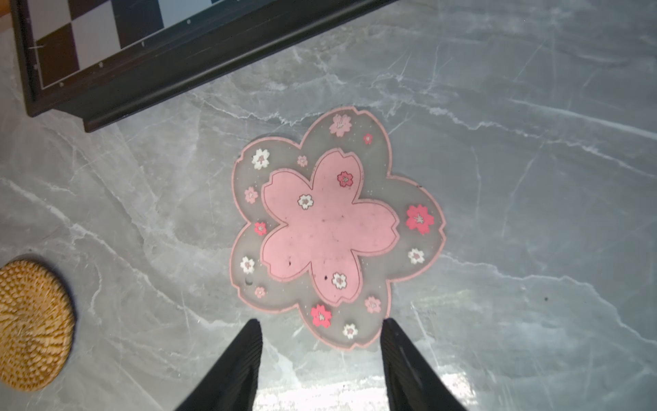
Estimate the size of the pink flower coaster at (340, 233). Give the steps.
Real span ≈ 14.7 cm
Opposite edges: (260, 309), (388, 139)
Apparent span = √((388 − 260)² + (309 − 139)²) = 213 px
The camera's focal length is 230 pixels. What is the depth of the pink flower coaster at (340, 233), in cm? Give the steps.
Depth = focal length × real span ÷ apparent span = 230 × 14.7 ÷ 213 = 15.9 cm
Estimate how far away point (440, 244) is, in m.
0.151
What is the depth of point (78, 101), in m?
0.174
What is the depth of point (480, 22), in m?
0.151
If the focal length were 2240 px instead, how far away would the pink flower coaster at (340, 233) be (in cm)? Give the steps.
Depth = focal length × real span ÷ apparent span = 2240 × 14.7 ÷ 213 = 154.6 cm
